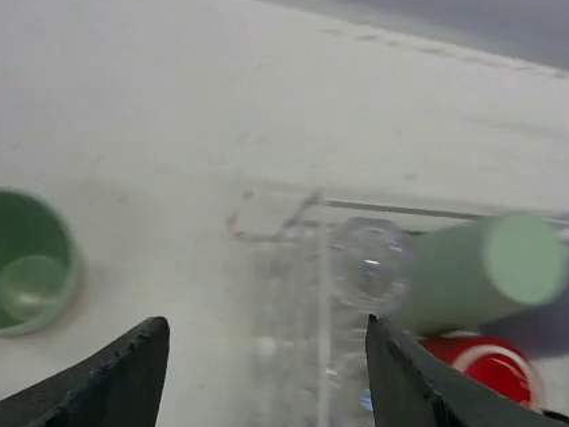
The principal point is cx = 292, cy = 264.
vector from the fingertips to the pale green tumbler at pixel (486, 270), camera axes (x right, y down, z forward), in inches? (5.1, -0.8, 6.9)
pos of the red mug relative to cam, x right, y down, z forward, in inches (5.2, 2.5, 13.8)
